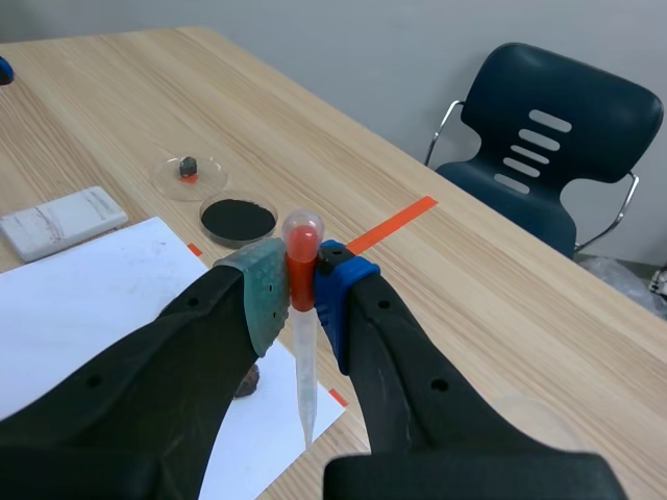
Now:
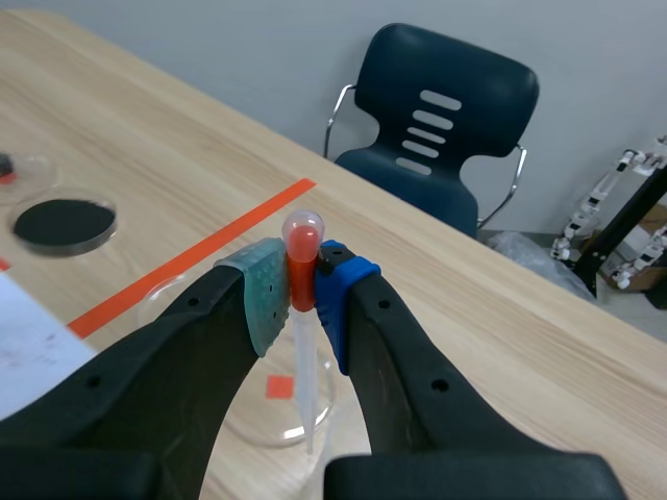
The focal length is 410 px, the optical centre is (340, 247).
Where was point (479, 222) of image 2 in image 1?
[577, 246]
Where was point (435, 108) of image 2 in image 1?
[542, 129]
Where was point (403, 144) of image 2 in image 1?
[504, 161]
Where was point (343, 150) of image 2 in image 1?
[442, 162]
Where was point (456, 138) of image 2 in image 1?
[562, 159]
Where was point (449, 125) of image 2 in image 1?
[556, 146]
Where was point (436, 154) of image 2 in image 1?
[537, 174]
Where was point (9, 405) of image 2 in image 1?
hidden
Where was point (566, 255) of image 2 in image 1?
[666, 290]
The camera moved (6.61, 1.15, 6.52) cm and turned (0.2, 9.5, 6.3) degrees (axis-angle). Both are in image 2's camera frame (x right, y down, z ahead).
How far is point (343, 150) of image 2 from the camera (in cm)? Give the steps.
Match in image 1: (442, 162)
Lens distortion: small
Without the rotation = (442, 162) rotated by (-0.2, -9.5, -6.3) degrees = (363, 159)
Parallax in x = 363 - 343 = 20 px
Pixels from centre = 363 - 340 = 23 px
Depth = (focal length · move right - pixels from centre · move ahead) / parallax = (410 · 6.61 - 23 · 6.52) / 20 = (2710.1 - 149.96) / 20 = 2560.14 / 20 = 128.0 cm
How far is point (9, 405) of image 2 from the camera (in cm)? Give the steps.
Match in image 1: hidden, so can't triangulate
Depth by eye ≈ 27.1 cm
